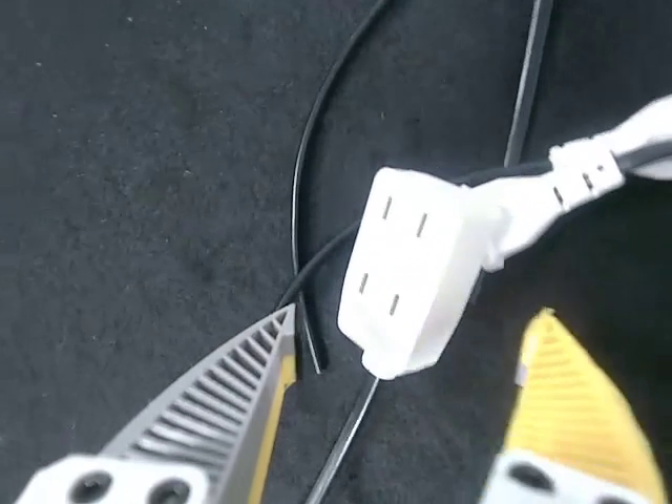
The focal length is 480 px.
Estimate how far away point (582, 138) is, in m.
0.14
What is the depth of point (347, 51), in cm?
15.2
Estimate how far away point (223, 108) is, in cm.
16.3
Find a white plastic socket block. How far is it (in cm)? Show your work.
Location: (423, 246)
Opposite edges: (384, 378), (445, 181)
Apparent size = sqrt((445 - 384)**2 + (378 - 181)**2) = 206 px
Real size ~ 5.0 cm
Distance = focal length * real size / apparent size = 480 * 5.0 / 206 = 11.7 cm
